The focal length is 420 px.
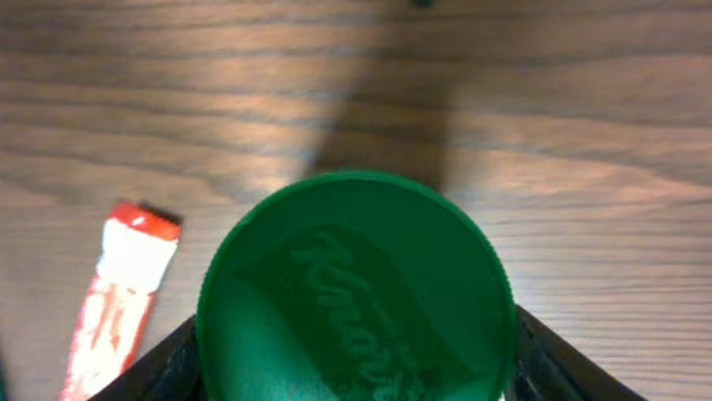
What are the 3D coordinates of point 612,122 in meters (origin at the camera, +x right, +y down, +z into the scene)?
(0.095, -0.029, 0.154)

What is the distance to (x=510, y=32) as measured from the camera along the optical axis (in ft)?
0.503

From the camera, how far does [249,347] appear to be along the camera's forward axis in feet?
0.249

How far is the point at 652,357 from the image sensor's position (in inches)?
6.70

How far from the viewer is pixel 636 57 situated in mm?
149

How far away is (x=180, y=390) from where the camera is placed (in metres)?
0.074

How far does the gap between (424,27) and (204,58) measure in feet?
0.297

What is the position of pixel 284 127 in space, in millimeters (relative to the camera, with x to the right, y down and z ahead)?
(-30, -30, 173)

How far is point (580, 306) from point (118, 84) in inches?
8.54

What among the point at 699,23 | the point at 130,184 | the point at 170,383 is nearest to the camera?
the point at 170,383

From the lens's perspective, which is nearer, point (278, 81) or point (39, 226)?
point (278, 81)

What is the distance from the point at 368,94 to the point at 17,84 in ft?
0.535

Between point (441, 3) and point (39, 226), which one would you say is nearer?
point (441, 3)

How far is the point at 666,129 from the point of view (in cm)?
15.2

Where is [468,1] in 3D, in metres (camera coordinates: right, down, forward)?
(0.041, -0.073, 0.153)

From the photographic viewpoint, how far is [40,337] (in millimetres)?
215

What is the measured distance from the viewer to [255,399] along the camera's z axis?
7.4cm

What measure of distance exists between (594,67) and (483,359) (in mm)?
124

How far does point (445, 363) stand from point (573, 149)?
0.380 feet

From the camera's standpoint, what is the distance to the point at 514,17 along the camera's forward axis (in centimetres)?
15.2

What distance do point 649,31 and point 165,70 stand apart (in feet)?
0.615

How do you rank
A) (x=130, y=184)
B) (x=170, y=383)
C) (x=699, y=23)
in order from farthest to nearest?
(x=130, y=184), (x=699, y=23), (x=170, y=383)

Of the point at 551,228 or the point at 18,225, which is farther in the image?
the point at 18,225
